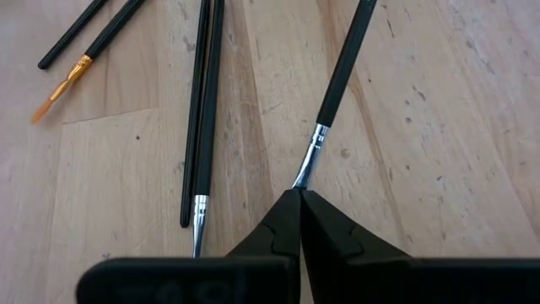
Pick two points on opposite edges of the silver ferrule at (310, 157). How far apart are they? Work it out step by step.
Real size ≈ 2.7 cm
Endpoints: (299, 188), (323, 126)
Apparent size = √((323 − 299)² + (188 − 126)²) = 66 px
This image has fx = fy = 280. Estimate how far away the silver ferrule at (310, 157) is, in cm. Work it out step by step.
Distance = focal length × real size / apparent size = 280 × 2.7 / 66 = 11.5 cm
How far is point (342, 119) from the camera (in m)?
0.112
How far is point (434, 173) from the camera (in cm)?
10.2
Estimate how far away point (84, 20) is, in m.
0.142
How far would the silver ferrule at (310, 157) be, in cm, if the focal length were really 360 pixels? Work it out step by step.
Distance = focal length × real size / apparent size = 360 × 2.7 / 66 = 14.7 cm
